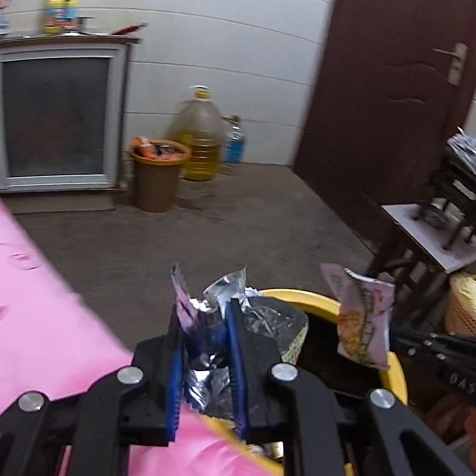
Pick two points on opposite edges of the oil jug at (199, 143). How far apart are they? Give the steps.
Actual size ≈ 43.3 cm
Opposite edges: (182, 104), (214, 175)
Apparent size = √((214 - 182)² + (175 - 104)²) = 78 px
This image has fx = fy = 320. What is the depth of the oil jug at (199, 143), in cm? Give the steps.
Distance from the camera = focal length × actual size / apparent size = 320 × 43.3 / 78 = 177.6 cm
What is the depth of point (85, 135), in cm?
116.0
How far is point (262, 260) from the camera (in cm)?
127.8
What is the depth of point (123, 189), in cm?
134.6
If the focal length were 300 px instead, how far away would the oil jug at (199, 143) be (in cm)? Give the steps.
Distance from the camera = focal length × actual size / apparent size = 300 × 43.3 / 78 = 166.5 cm
